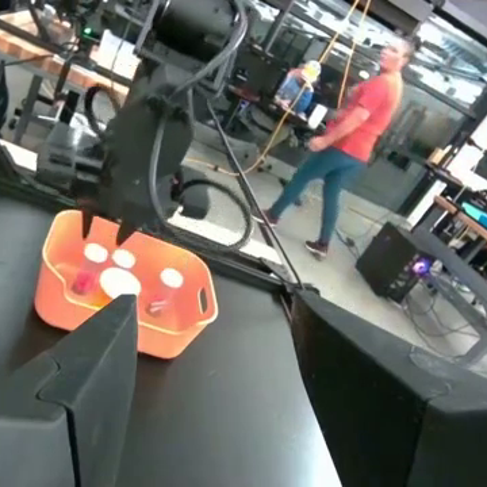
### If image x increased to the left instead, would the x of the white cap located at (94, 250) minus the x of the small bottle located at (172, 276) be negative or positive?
Positive.

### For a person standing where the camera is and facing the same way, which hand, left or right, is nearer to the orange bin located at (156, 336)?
Left.

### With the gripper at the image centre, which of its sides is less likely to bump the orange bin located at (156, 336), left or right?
Right.

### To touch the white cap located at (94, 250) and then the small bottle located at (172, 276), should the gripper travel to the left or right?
Right.

